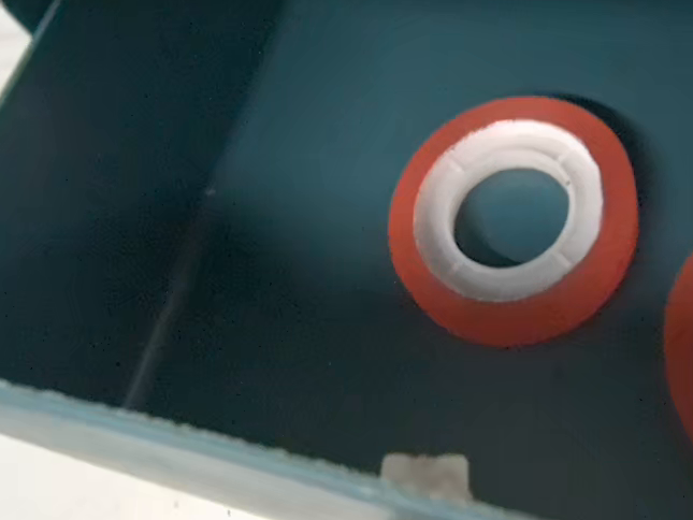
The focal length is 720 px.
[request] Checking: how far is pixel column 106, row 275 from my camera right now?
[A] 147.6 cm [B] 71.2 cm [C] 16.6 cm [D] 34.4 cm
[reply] [C]
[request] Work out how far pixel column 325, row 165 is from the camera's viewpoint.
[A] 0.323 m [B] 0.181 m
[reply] [B]
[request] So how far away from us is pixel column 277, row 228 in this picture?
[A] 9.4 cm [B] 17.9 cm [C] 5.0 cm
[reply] [B]
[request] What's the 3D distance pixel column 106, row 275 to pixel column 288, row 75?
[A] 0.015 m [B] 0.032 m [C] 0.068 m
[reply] [C]
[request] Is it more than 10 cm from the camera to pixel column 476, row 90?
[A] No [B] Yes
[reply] [B]
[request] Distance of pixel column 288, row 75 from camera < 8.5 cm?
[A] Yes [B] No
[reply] [B]
